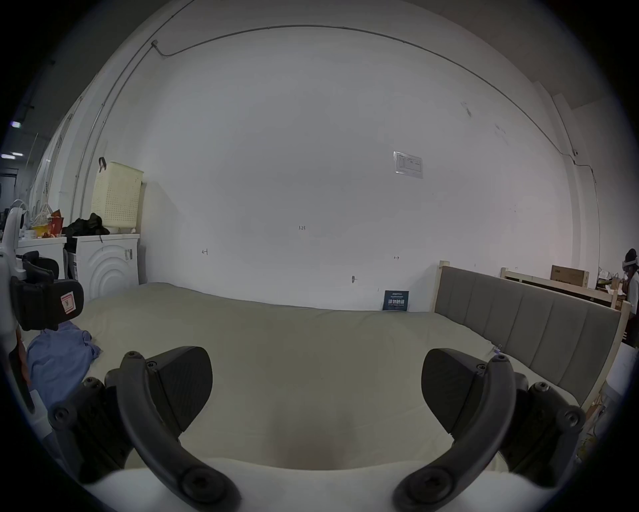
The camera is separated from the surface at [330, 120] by 1056 mm.
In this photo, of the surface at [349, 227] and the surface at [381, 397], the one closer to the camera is the surface at [381, 397].
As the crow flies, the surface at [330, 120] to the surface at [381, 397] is 1445 mm.
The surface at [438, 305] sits 1034 mm from the camera.
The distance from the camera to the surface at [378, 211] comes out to 1113 mm.
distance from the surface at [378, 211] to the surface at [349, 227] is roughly 215 mm
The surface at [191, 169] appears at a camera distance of 1050 mm.
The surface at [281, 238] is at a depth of 1106 mm.
